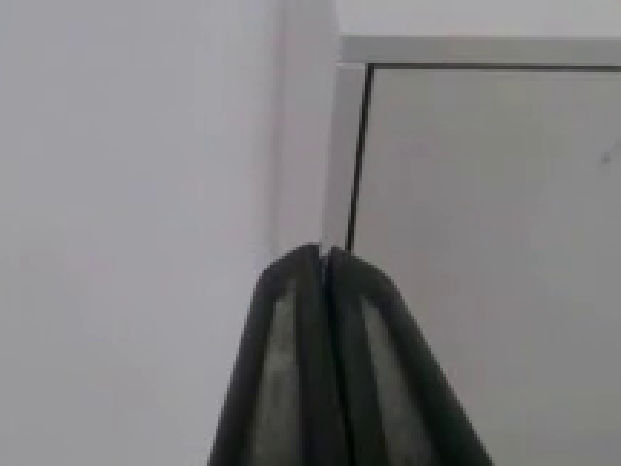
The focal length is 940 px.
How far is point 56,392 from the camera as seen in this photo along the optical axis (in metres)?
0.696

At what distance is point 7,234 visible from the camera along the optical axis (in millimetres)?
599

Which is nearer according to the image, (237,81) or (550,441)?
(550,441)

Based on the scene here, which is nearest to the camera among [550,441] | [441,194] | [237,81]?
[441,194]

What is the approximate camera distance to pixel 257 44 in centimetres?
53.0

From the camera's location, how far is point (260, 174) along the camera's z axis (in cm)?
58.3

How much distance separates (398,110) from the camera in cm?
26.3

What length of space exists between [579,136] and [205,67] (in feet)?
0.988

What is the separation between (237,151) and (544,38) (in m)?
0.335

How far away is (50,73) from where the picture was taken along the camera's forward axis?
53.4 cm

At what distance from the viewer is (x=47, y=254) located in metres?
0.611

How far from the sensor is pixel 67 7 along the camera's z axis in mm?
512

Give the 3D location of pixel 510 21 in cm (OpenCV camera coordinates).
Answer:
(5.1, -5.5, 25.7)

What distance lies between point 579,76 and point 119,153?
0.359 meters

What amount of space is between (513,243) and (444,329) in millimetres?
41

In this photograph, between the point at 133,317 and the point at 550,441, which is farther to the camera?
the point at 133,317

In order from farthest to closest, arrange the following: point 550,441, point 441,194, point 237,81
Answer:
1. point 237,81
2. point 550,441
3. point 441,194

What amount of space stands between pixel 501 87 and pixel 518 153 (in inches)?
0.92

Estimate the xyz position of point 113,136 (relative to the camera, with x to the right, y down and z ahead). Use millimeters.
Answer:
(-119, -57, 561)

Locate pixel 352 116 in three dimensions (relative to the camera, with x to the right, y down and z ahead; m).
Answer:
(0.010, -0.031, 0.262)

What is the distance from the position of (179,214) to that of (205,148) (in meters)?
0.053

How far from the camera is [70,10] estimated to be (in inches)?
20.21
